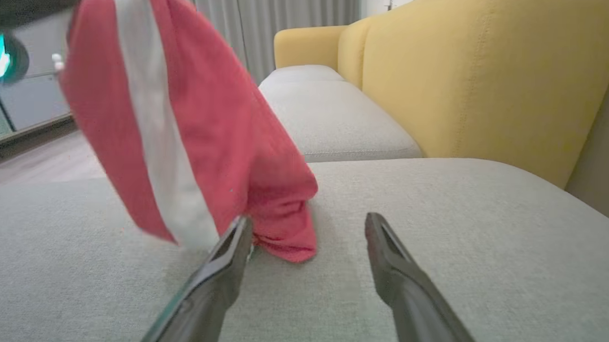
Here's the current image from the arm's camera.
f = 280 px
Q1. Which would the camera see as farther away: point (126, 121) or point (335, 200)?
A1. Point (335, 200)

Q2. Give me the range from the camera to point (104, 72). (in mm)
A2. 149 millimeters

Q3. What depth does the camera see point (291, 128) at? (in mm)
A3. 717 millimeters

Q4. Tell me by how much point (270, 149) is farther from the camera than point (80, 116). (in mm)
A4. 54 millimeters

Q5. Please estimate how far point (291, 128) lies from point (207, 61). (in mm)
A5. 546 millimeters

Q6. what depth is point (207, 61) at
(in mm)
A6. 173 millimeters

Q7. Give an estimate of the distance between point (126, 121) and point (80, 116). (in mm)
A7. 24 millimeters

